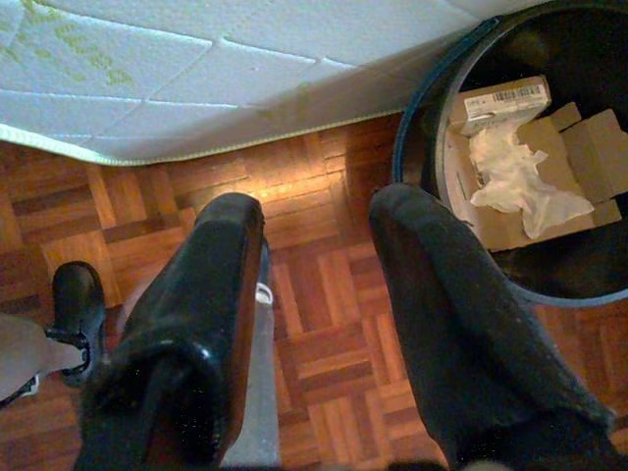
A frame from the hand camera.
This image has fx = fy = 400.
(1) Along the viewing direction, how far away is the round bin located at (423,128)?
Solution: Roughly 407 millimetres.
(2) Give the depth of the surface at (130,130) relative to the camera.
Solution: Its depth is about 428 millimetres.
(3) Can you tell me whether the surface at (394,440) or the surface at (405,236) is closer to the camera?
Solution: It's the surface at (405,236).
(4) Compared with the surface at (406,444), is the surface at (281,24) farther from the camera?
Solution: no
